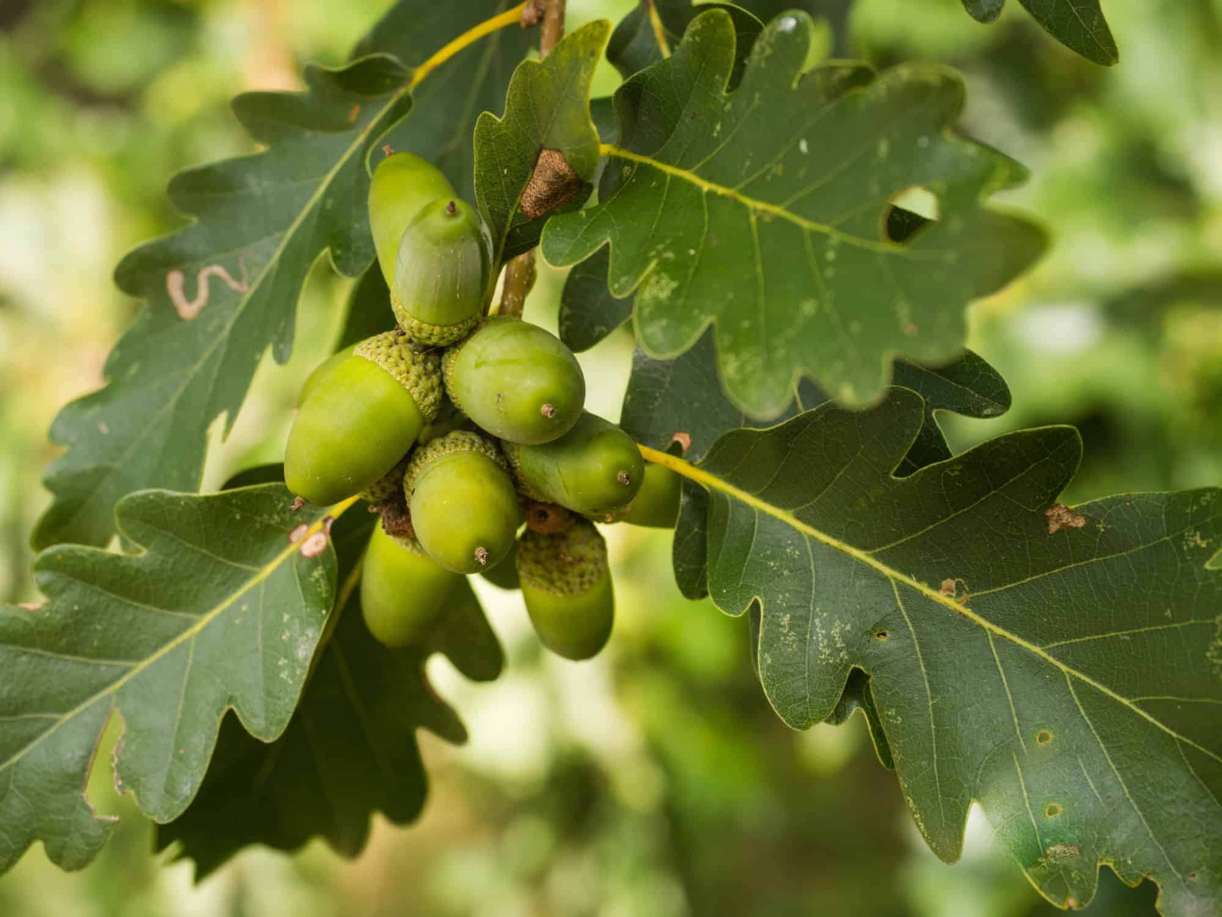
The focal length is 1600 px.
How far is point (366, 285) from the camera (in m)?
0.26
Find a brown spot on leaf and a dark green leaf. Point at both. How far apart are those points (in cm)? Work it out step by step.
Brown spot on leaf: pixel (200, 288), depth: about 26.6 cm
Dark green leaf: pixel (795, 215), depth: about 19.7 cm
Difference in the image plane: about 9.1 cm
Depth difference = 26.6 - 19.7 = 6.9 cm
Distance = sqrt(difference in the image plane^2 + depth difference^2) = sqrt(9.1^2 + 6.9^2) = 11.4 cm
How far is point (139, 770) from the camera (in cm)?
22.9
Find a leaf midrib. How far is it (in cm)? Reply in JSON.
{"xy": [770, 206], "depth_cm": 20.1}
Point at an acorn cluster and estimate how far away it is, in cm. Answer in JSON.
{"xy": [468, 435], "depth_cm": 21.9}
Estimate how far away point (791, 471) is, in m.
0.22
